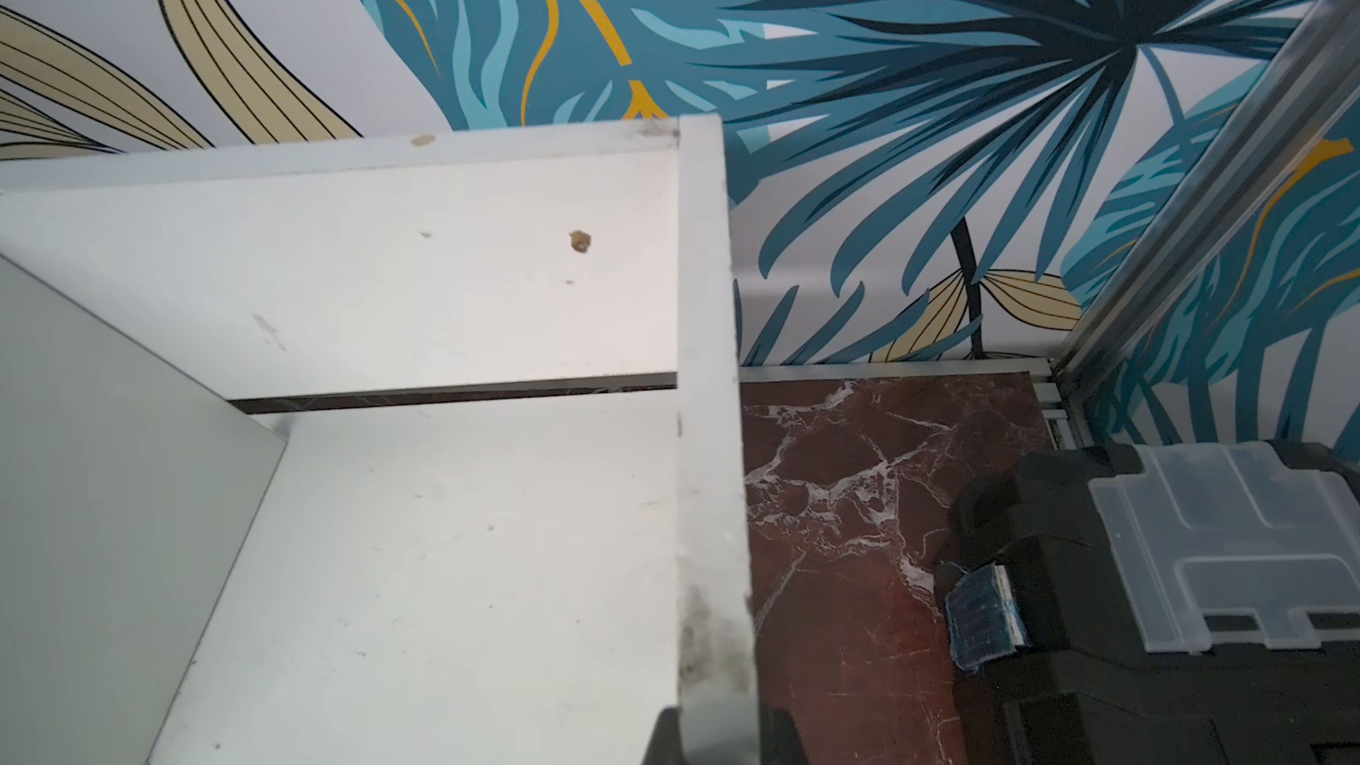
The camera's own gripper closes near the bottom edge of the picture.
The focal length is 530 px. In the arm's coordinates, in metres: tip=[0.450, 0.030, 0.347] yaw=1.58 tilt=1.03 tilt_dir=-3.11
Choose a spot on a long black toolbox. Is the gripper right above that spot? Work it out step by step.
Long black toolbox: at (1215, 707)
Where the gripper would land: (734, 739)
Gap right in the picture ~ 0.203 m
Gap up in the picture ~ 0.024 m
Picture right, in the arm's axes = (cos(yaw), sin(yaw)) = (cos(1.58), sin(1.58)) = (-0.009, 1.000)
Picture up, in the arm's axes = (-sin(yaw), cos(yaw)) = (-1.000, -0.009)
Move = gap right * picture right + gap up * picture up = 0.203 * (-0.009, 1.000) + 0.024 * (-1.000, -0.009) = (-0.026, 0.203) m
Target = tip + move = (0.450, 0.030) + (-0.026, 0.203) = (0.424, 0.233) m
Length of the move = sqrt((-0.026)**2 + 0.203**2) = 0.205 m
Lined up (within 0.02 m)? 0.205 >= 0.02, so no
